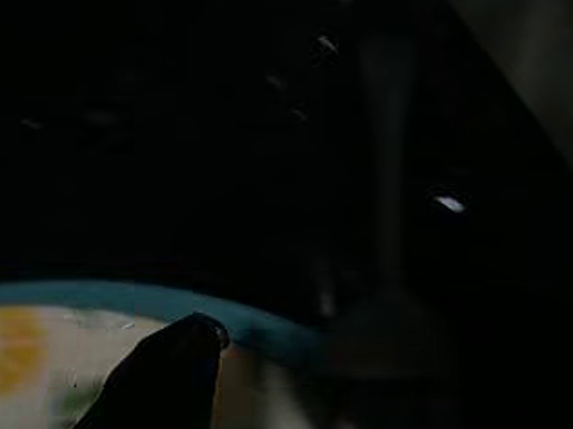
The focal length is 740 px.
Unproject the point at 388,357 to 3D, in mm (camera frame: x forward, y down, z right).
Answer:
(129, 25, 18)

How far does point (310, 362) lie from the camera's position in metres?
0.13

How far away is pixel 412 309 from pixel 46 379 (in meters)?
0.07

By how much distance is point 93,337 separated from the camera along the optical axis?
14.0 cm

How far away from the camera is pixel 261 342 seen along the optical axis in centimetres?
13.4

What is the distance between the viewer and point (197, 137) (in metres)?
0.18

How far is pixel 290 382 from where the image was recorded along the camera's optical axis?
0.13 m

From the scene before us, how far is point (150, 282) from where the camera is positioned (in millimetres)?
149

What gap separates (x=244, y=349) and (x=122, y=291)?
0.03 m

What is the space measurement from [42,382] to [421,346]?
6.8cm

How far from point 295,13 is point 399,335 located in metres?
0.11

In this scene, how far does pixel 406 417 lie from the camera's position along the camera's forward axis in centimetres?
12.2

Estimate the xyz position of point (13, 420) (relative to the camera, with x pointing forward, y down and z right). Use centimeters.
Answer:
(13.4, 3.6, -4.7)

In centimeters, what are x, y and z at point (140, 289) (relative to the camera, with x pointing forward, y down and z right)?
(14.7, 1.5, -2.8)

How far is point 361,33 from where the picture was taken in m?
0.20

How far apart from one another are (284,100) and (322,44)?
0.082ft

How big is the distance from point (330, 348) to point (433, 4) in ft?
0.40

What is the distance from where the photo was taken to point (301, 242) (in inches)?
6.11
